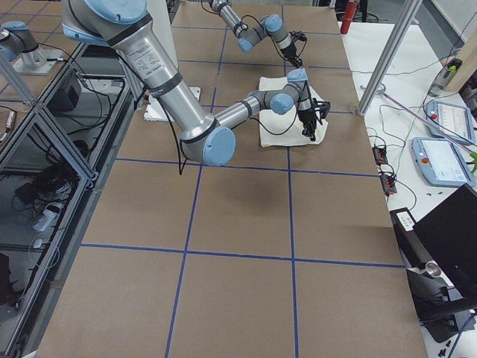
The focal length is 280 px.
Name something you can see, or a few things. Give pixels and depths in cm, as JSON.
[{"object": "red cylinder bottle", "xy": [350, 12], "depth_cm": 198.3}, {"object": "aluminium frame equipment rack", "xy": [59, 150], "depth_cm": 181.7}, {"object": "aluminium frame post", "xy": [408, 13], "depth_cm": 101.6}]
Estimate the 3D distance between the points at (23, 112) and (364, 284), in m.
1.842
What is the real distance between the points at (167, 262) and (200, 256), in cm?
12.3
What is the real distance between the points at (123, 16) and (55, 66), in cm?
153.1
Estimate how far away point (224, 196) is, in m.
1.162
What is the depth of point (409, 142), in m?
1.477
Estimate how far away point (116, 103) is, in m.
2.582
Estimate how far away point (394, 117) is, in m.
1.600
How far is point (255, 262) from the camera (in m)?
1.004
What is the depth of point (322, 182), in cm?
120.7
